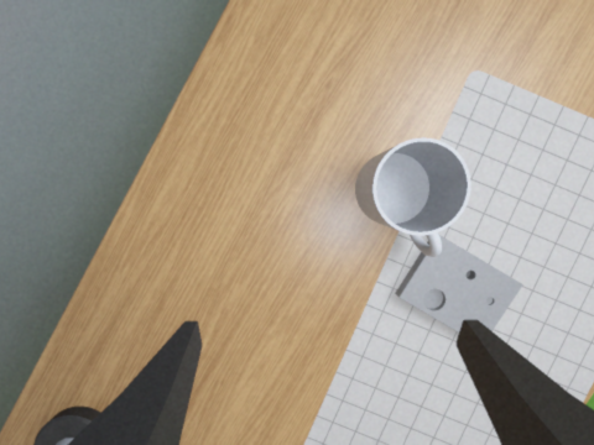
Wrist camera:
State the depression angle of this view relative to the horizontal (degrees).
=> ~85°
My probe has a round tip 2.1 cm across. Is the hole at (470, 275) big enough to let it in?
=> no
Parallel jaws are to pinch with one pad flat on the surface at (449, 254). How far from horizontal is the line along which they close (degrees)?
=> ~90°
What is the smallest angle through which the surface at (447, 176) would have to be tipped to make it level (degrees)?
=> ~90°
